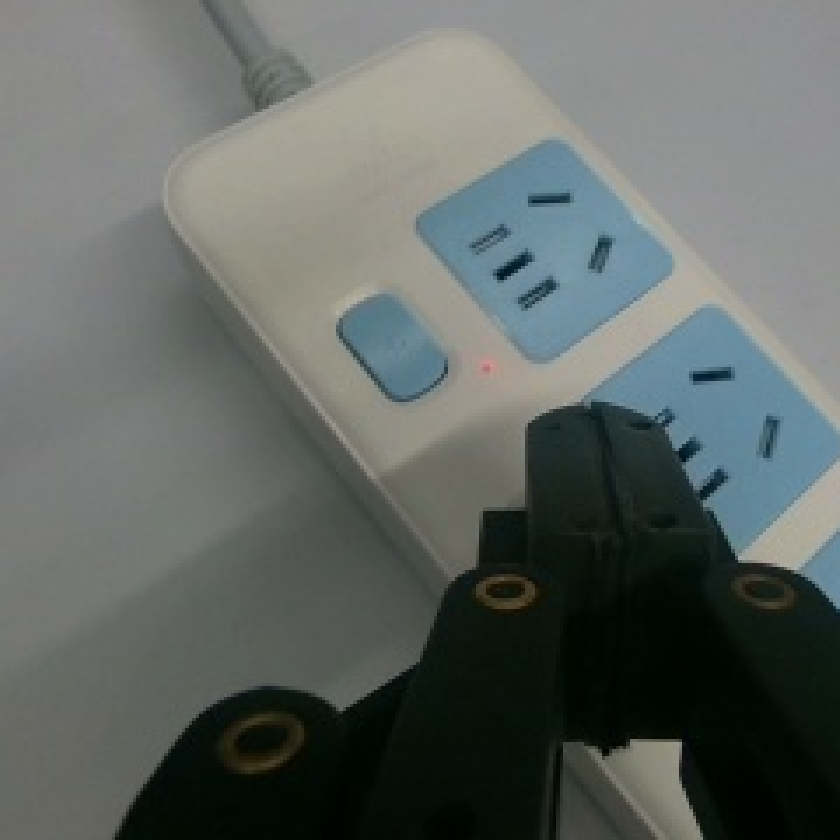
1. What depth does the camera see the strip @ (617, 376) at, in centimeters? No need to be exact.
12 centimeters.
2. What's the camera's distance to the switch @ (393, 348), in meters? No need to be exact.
0.12 meters.
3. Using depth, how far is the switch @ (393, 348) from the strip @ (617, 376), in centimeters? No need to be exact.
4 centimeters.
